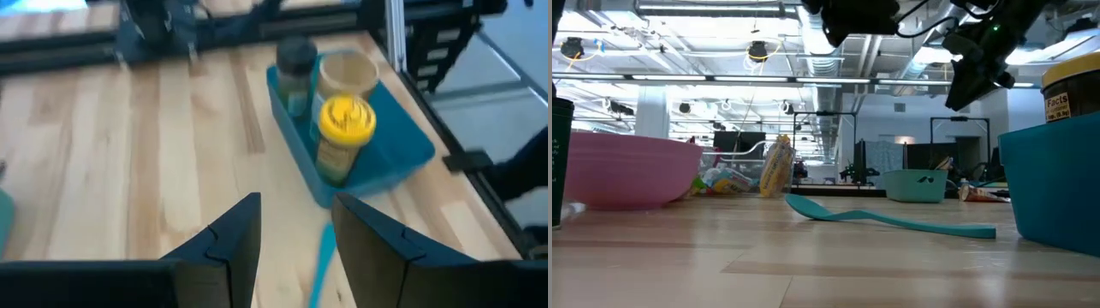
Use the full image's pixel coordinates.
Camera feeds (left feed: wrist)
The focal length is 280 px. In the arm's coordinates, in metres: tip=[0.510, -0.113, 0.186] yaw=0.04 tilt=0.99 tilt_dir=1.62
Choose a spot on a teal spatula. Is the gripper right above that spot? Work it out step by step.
Teal spatula: pixel (319, 262)
Spot straight below the gripper: (290, 296)
Error right in the image ≈ 0.030 m
Error up in the image ≈ 0.032 m
Image right, in the arm's axes = (cos(yaw), sin(yaw)) = (cos(0.04), sin(0.04)) = (0.999, 0.040)
Image up, in the arm's axes = (-sin(yaw), cos(yaw)) = (-0.040, 0.999)
Move = error right * image right + error up * image up = 0.030 * (0.999, 0.040) + 0.032 * (-0.040, 0.999) = (0.029, 0.033) m
New position = tip + move = (0.510, -0.113) + (0.029, 0.033) = (0.539, -0.080) m
Distance to move = sqrt(0.029^2 + 0.033^2) = 0.044 m
Lined up (within 0.02 m)? 0.044 >= 0.02, so no
